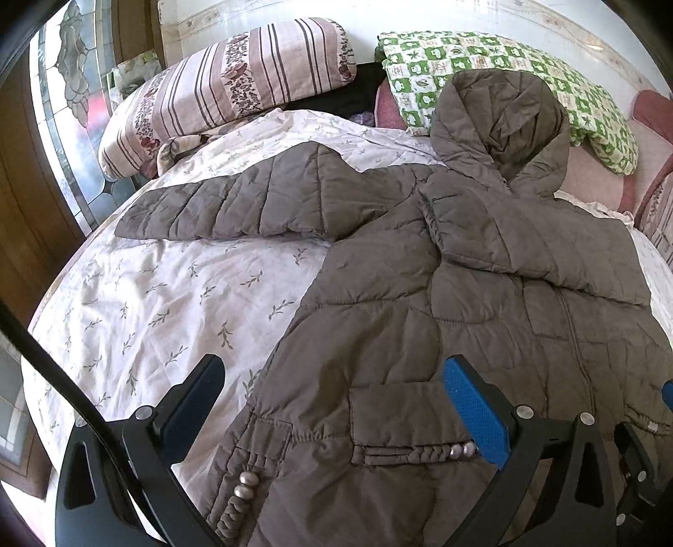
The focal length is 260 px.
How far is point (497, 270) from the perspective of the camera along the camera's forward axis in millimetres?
220

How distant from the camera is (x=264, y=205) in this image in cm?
29.3

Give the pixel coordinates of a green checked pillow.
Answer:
[483, 54]

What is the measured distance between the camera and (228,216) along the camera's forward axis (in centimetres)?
29.8

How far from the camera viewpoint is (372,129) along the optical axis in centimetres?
49.3

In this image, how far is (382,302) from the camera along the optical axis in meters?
0.209

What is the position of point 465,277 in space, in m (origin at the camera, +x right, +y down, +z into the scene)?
(0.121, -0.004, 0.222)

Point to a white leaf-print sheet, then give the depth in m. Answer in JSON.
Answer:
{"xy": [147, 303], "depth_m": 0.245}

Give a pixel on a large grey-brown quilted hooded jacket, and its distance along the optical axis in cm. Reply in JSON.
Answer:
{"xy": [463, 295], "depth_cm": 21.1}

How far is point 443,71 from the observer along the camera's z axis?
36.3 cm

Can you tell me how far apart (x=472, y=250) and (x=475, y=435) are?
0.194 metres

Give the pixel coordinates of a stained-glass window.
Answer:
(72, 110)

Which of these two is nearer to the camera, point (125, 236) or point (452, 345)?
point (452, 345)

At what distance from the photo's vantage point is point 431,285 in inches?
8.76

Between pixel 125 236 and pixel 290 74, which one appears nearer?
pixel 125 236

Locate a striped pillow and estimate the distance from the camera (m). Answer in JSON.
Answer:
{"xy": [227, 88], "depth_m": 0.440}

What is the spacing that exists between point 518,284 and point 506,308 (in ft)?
0.134

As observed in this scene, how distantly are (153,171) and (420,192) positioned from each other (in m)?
0.637

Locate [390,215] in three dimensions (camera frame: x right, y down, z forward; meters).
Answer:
(0.062, -0.075, 0.281)

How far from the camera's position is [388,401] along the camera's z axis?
160 millimetres

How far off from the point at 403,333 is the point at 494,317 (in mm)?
87
